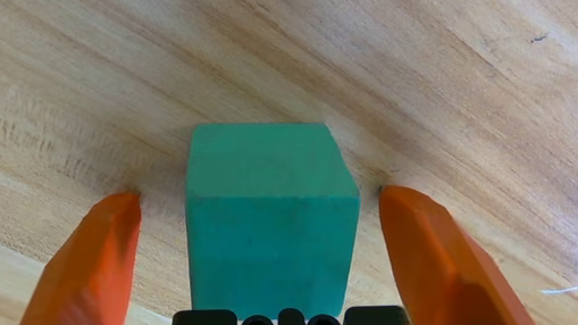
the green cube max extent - 5.5cm
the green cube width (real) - 3.8cm
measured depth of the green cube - 9.9cm
